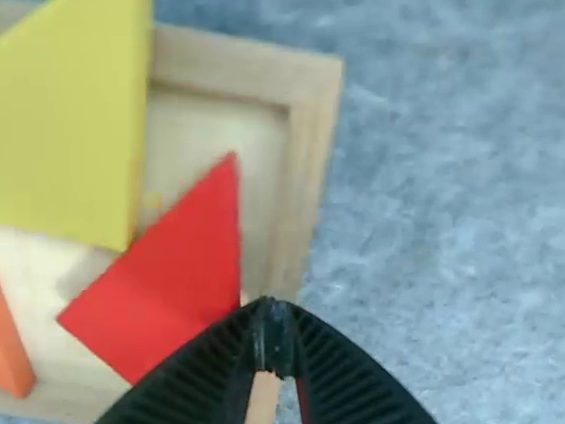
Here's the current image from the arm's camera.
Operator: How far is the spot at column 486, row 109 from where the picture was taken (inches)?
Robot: Approximately 4.3 inches.
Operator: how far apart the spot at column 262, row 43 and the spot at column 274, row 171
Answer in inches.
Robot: Approximately 1.2 inches.
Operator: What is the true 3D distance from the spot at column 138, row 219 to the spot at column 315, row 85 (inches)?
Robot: Approximately 2.3 inches.
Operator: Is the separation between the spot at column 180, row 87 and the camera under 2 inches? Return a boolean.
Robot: False
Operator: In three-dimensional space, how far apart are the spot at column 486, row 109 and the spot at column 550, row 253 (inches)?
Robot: Approximately 1.8 inches.
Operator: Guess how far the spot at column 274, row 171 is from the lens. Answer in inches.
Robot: Approximately 4.7 inches.
